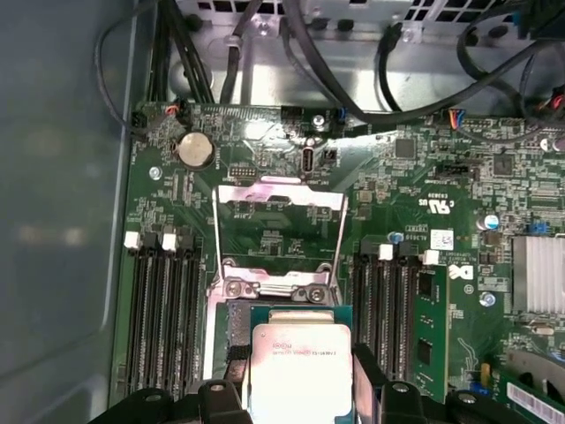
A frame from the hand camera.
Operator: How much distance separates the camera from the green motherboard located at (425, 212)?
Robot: about 8.0in
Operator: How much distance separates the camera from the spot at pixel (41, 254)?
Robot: about 5.5in
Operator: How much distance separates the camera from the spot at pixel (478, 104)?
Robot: about 8.7in
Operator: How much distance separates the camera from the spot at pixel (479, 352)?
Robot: about 7.7in
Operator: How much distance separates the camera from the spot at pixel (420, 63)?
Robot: about 8.8in
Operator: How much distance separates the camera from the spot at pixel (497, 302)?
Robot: about 7.8in
